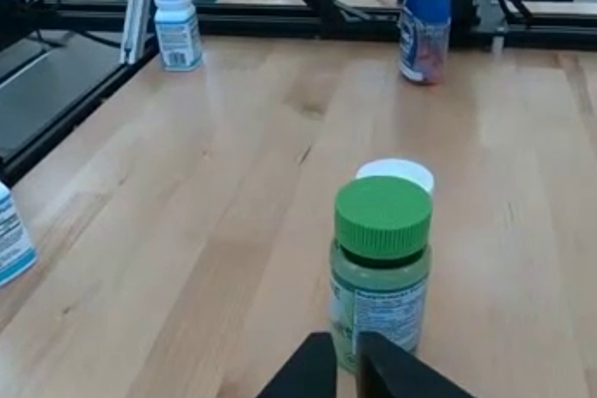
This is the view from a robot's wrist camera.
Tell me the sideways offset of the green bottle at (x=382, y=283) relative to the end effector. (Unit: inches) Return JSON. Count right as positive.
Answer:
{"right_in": 1.0}
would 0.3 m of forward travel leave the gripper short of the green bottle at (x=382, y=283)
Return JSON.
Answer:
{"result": false}
